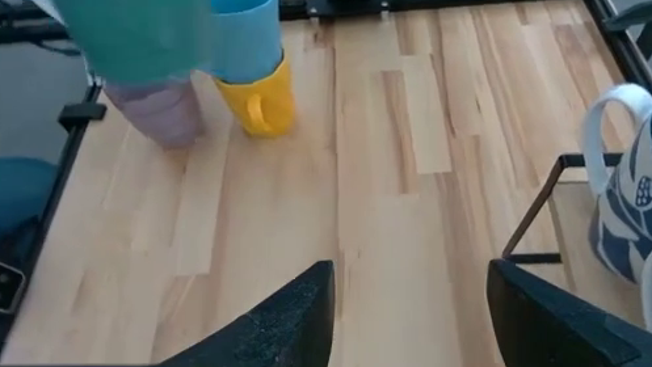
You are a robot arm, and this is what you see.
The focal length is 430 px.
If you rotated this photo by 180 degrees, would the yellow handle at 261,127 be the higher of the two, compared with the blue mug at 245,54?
yes
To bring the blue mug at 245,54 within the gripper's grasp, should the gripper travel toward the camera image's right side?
no
